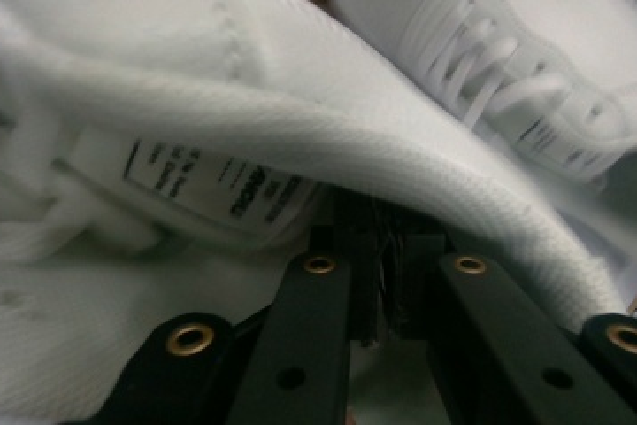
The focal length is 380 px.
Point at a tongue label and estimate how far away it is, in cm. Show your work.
Location: (584, 163)
Endpoints: (523, 132), (603, 171)
Apparent size = sqrt((603 - 523)^2 + (171 - 132)^2) = 89 px
Physical size ≈ 4.0 cm
Distance = focal length * physical size / apparent size = 380 * 4.0 / 89 = 17.1 cm
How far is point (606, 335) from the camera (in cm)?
6.1
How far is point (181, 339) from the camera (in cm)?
6.2
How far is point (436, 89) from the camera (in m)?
0.204
